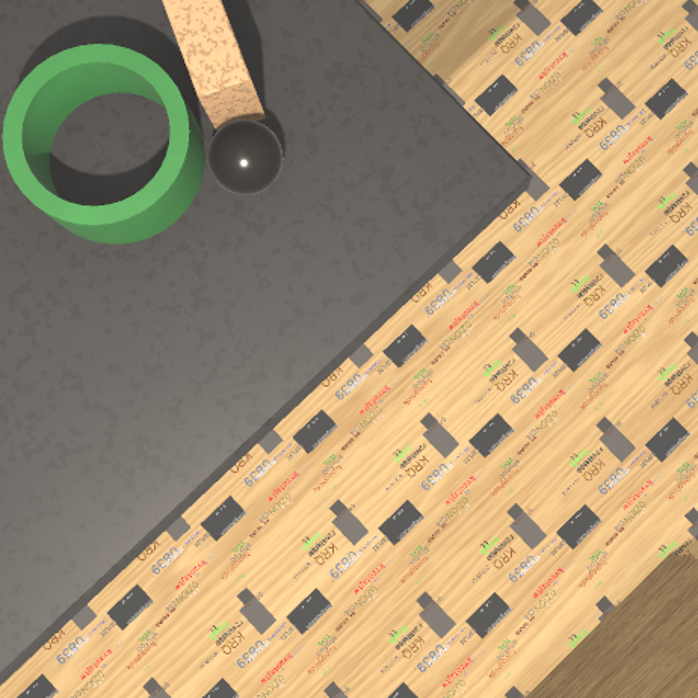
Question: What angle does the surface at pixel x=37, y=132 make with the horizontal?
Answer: 90 deg

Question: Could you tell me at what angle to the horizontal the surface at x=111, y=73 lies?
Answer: 90 deg

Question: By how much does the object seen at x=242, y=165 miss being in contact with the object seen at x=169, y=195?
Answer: 5 millimeters

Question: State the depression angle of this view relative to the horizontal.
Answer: 82 deg

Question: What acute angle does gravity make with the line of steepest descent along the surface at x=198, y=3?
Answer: 90 deg

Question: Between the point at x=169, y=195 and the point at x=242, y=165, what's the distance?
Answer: 40 millimeters

